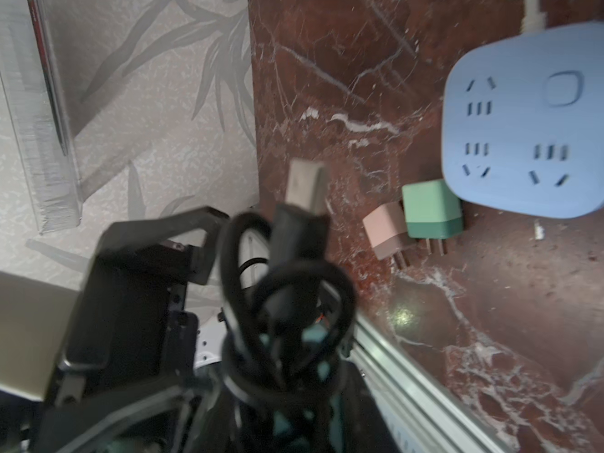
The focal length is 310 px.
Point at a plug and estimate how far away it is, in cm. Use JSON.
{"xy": [385, 221], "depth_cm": 30.8}
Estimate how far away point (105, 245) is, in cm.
17.2
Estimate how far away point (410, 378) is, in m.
0.349
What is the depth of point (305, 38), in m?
0.423
